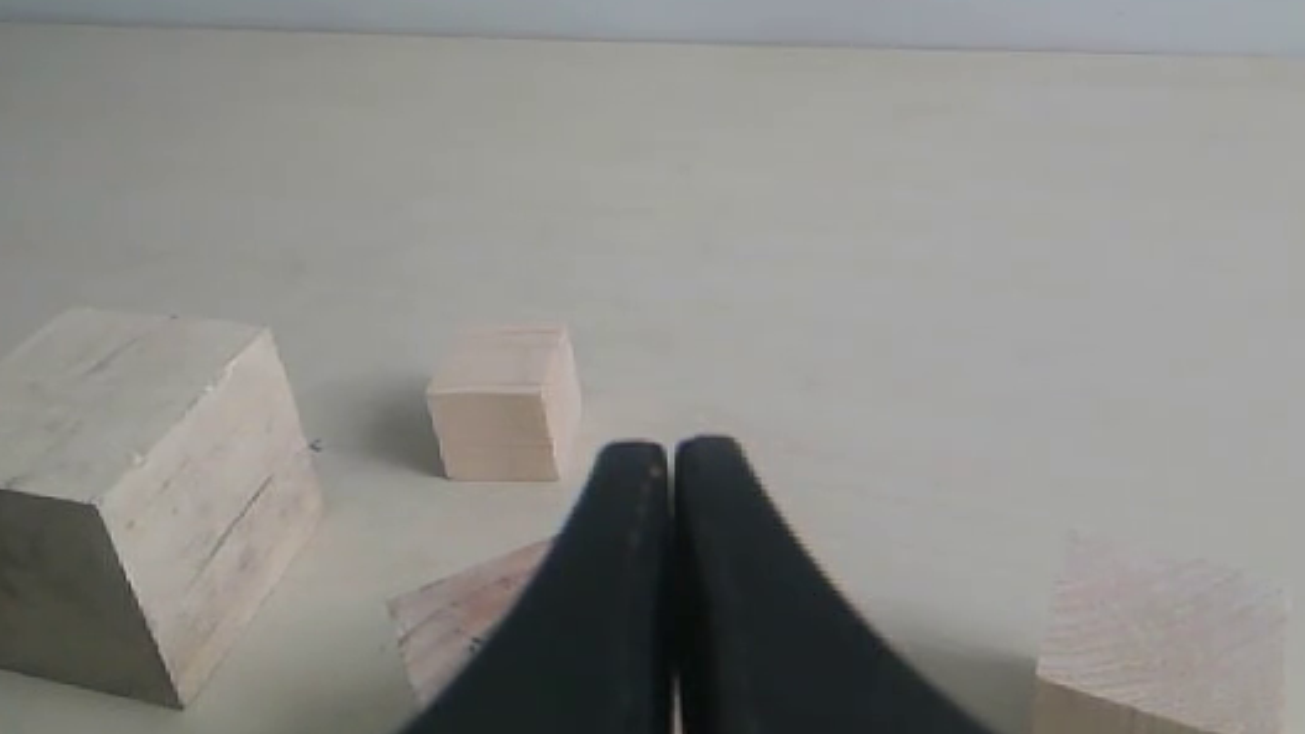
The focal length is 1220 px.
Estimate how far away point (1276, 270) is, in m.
0.478
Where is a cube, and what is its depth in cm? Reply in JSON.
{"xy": [107, 500], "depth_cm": 31.4}
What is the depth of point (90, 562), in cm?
32.4
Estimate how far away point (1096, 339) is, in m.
0.451
